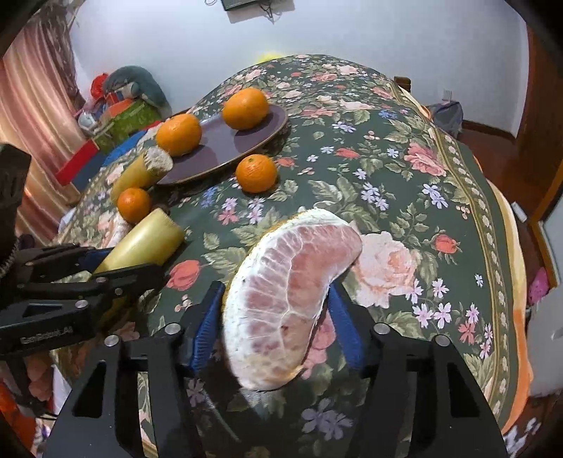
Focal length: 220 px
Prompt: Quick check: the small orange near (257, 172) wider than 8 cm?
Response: No

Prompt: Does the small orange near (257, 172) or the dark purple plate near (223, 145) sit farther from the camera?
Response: The dark purple plate

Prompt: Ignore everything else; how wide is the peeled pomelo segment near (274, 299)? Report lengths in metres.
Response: 0.048 m

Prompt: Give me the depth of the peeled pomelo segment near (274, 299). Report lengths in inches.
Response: 3.9 in

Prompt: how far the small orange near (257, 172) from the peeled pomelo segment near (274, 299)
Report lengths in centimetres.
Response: 10.1 cm

